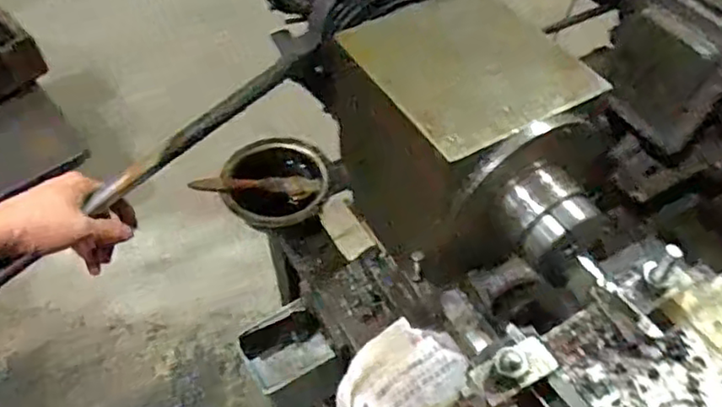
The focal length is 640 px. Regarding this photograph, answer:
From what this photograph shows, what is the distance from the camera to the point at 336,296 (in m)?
0.737

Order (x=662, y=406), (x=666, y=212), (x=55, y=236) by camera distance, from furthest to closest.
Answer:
(x=666, y=212)
(x=55, y=236)
(x=662, y=406)

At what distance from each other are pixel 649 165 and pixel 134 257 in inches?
48.76

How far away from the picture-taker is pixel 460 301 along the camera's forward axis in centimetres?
57.4

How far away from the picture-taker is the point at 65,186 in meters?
0.542

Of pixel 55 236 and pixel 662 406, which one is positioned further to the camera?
pixel 55 236

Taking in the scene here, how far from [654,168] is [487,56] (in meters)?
0.252

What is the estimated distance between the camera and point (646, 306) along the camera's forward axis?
1.490 feet

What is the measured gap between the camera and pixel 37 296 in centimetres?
152.8

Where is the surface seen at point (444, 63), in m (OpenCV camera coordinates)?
(0.077, -0.128, 0.592)

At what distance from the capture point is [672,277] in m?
0.439

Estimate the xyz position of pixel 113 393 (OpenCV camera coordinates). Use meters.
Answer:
(-0.552, 0.424, 1.434)

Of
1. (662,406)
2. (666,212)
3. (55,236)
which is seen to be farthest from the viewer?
(666,212)

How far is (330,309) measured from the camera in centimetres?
73.4

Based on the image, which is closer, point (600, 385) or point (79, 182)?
point (600, 385)

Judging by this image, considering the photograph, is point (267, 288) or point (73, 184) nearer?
point (73, 184)

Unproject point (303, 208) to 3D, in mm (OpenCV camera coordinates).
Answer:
(-70, 6, 777)

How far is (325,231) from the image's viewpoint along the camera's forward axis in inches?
31.14

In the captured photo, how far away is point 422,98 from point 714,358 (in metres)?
0.328

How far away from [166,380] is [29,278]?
0.425 meters

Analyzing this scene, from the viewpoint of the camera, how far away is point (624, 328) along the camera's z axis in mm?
469

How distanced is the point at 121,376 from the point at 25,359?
0.222 meters

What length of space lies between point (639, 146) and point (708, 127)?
0.227ft
